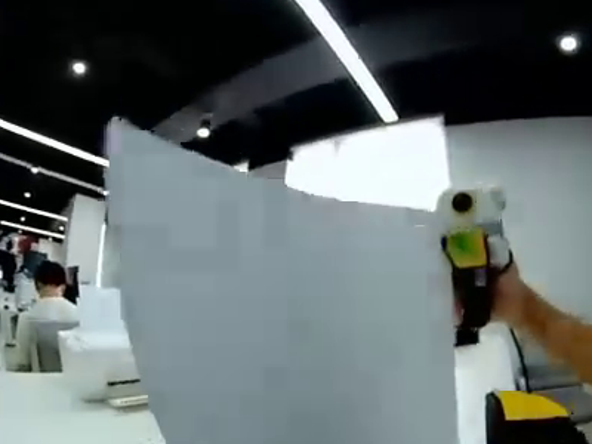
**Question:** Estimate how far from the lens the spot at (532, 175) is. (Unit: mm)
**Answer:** 2031 mm from the camera.

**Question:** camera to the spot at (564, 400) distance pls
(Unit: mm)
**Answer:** Somewhere near 921 mm.

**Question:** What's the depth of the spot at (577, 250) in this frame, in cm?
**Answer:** Somewhere near 165.2 cm.

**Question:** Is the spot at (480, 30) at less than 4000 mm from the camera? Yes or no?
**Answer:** yes

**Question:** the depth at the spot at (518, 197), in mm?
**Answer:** 2061 mm, roughly.

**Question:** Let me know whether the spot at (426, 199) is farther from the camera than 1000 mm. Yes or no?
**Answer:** yes

